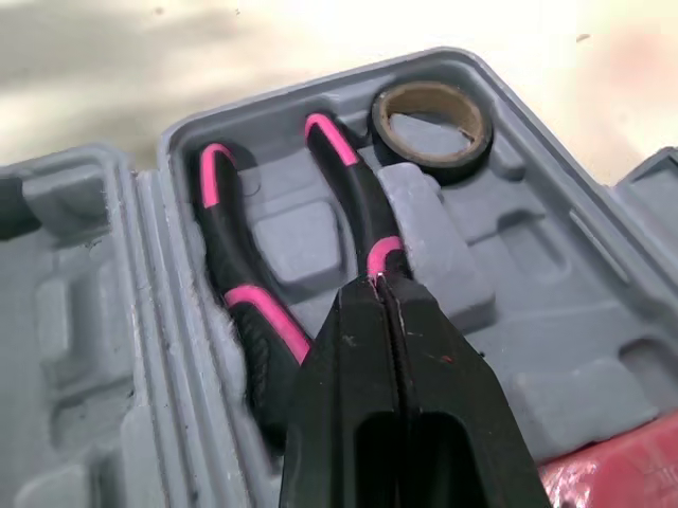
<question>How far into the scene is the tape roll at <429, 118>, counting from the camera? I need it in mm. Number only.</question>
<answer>153</answer>
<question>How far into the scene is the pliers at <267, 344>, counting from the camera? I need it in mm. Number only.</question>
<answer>103</answer>
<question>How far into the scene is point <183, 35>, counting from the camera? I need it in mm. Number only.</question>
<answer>201</answer>
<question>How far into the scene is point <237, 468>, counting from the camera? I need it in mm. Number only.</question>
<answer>93</answer>
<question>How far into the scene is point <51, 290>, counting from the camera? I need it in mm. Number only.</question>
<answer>122</answer>
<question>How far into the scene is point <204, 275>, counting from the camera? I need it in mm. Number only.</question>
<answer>116</answer>
